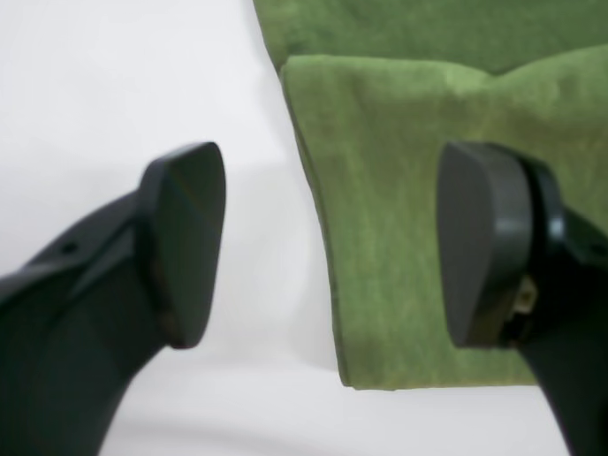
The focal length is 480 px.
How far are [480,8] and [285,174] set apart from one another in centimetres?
10.5

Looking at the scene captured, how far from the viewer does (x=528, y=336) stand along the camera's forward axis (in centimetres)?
8.6

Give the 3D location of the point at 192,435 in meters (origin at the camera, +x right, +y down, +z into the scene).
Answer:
(-0.061, 0.115, 0.280)

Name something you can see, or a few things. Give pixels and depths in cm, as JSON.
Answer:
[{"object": "bare table", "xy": [79, 57], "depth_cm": 24.9}]

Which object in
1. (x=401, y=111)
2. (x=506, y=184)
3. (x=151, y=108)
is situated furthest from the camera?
(x=151, y=108)

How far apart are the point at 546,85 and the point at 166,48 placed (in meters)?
0.17

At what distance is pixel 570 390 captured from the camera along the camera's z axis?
0.252ft

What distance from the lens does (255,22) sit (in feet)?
0.68

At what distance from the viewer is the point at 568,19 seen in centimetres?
14.5

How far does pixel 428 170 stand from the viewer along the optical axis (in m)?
0.18

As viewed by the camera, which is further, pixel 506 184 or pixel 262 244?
pixel 262 244

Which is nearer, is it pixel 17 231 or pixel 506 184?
pixel 506 184

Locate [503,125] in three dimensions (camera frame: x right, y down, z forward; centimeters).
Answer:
(6.7, -3.5, 15.5)

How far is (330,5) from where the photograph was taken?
0.592 feet

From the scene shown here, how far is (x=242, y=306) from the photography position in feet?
0.81

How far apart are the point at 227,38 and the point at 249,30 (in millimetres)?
12

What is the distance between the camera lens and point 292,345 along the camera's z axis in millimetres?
238

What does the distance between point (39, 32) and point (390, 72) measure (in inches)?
7.63
